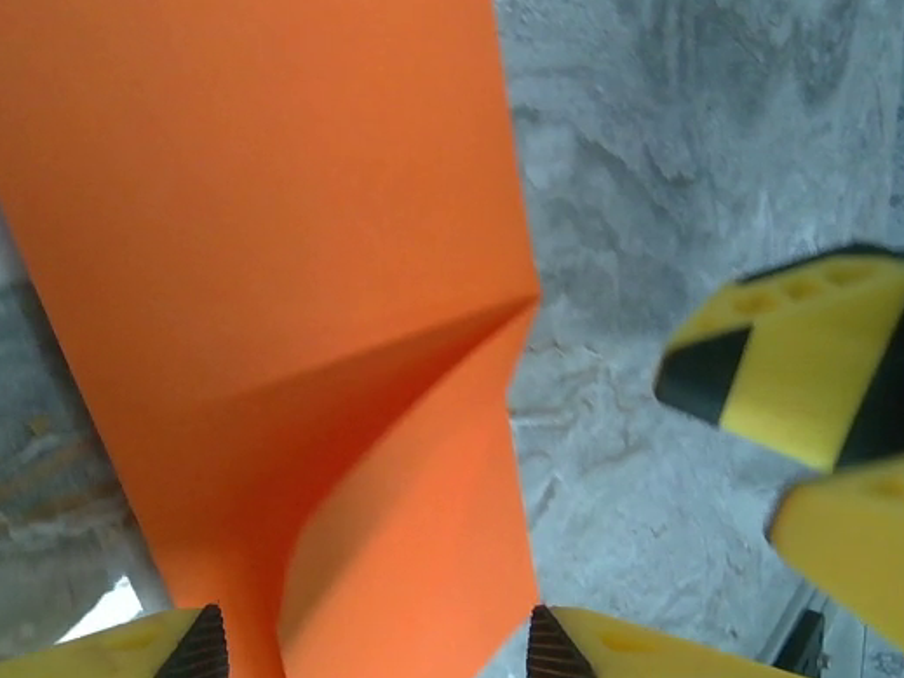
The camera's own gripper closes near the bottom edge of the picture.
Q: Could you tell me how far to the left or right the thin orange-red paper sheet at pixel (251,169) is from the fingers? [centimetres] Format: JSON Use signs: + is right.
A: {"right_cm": -2.0}
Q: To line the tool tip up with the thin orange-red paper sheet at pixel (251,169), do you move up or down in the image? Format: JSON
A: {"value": "up"}
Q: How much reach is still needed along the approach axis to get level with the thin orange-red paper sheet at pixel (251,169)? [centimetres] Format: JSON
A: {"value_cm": 4.3}
